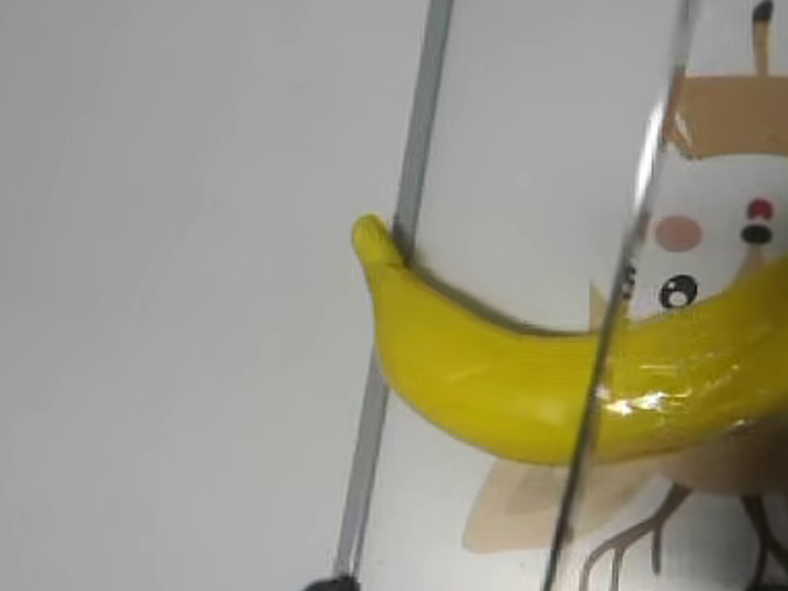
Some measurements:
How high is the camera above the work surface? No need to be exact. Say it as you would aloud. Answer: Twenty-nine centimetres.
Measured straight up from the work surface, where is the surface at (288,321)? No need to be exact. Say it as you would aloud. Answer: Zero centimetres.
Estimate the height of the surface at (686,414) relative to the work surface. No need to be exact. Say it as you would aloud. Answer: Four centimetres.
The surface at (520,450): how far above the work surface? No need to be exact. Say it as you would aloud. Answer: Three centimetres.
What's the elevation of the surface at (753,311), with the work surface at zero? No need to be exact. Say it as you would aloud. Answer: Four centimetres.
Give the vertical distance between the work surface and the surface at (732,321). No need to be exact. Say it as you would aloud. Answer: Four centimetres.
